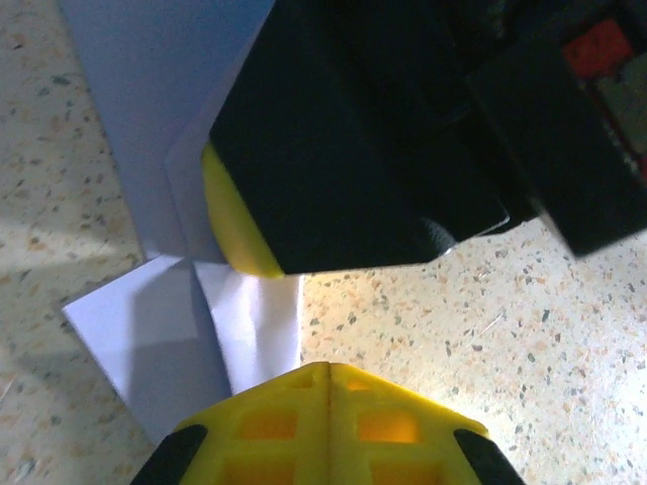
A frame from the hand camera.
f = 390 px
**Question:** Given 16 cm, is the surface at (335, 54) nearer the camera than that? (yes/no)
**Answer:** yes

